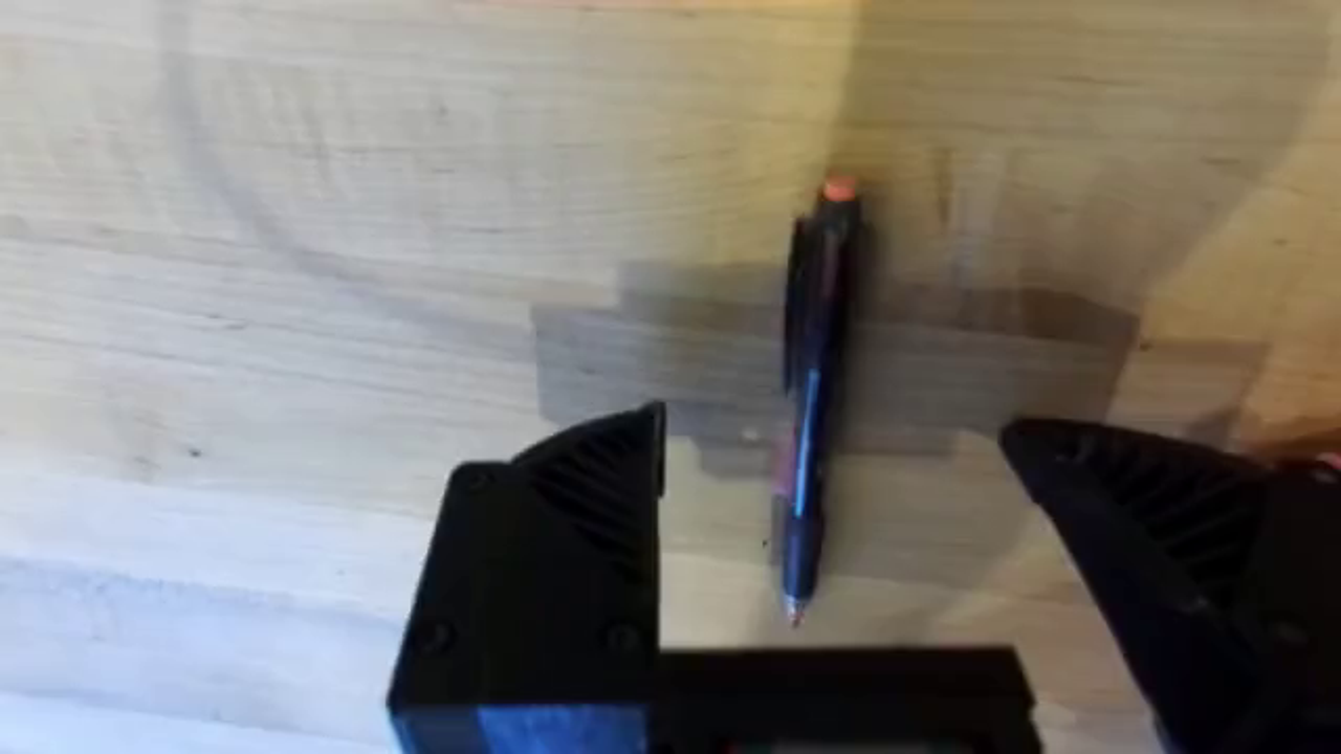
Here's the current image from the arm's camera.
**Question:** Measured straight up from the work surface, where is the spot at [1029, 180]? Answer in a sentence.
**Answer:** It's 0 millimetres up.

